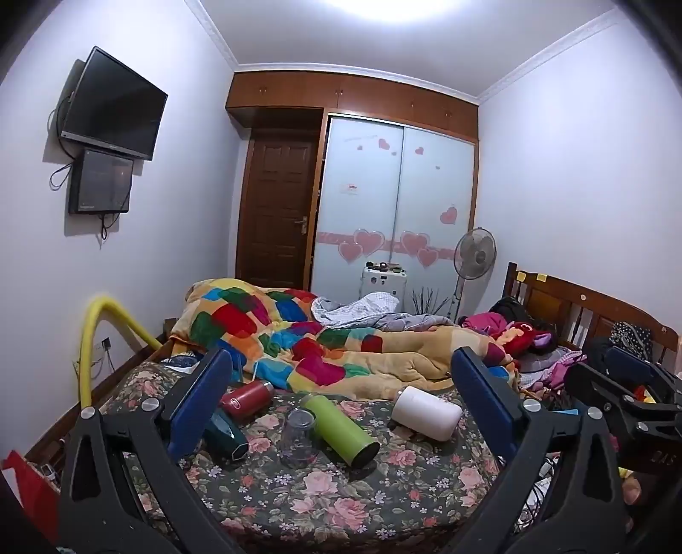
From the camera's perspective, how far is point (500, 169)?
1.840m

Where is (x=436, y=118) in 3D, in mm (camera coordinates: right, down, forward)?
(925, -1537, 2133)

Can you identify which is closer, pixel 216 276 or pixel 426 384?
pixel 426 384

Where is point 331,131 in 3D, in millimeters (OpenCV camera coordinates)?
(-101, -1338, 2183)

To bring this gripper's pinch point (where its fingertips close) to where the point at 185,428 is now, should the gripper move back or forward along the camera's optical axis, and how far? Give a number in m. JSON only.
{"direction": "back", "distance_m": 0.062}

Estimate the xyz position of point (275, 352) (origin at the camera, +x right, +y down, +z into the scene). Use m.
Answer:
(-0.250, 0.290, 0.928)

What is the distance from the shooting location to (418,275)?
7.928ft

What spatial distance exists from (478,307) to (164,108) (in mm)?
2938

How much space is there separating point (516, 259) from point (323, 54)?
94.53 inches

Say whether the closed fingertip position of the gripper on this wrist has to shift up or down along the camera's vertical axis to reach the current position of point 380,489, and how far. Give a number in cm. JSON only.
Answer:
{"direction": "down", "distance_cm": 32.2}

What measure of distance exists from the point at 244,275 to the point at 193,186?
1.382 meters

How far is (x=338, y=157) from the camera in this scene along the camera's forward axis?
2231 mm

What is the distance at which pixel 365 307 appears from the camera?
4.111 feet

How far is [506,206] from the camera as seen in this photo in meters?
1.783

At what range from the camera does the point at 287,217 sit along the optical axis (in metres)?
2.902

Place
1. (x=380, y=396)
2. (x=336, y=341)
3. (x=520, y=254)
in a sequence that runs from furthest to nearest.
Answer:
(x=520, y=254) > (x=336, y=341) > (x=380, y=396)

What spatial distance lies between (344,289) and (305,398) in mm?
1905

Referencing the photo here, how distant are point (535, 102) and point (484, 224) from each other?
1.247 metres

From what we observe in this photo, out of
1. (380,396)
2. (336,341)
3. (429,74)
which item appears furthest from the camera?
(429,74)

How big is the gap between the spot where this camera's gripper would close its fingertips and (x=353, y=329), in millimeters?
957

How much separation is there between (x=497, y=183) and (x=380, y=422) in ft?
7.252

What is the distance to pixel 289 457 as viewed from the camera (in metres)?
0.379

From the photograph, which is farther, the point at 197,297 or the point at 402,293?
the point at 402,293

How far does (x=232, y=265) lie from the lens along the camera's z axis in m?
2.974

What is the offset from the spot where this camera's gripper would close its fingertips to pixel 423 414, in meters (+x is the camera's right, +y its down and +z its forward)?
(0.158, 0.236, 0.311)

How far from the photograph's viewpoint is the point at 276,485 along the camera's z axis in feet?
1.032

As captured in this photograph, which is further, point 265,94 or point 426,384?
point 265,94
